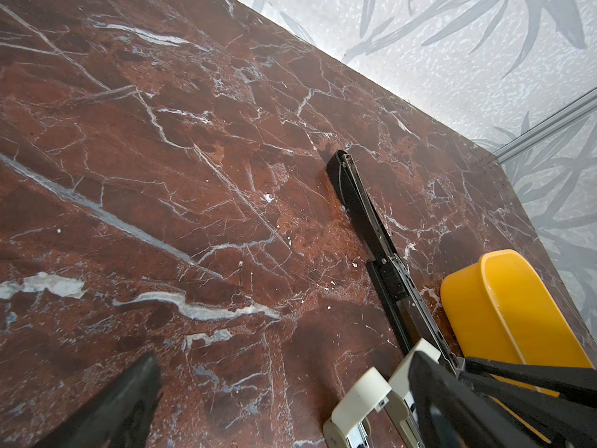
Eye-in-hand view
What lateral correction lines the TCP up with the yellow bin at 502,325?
It's 23.4 centimetres to the right.
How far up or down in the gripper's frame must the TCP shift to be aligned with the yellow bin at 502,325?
Move 12.2 centimetres down.
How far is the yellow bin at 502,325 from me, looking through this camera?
I'd estimate 26.5 centimetres.
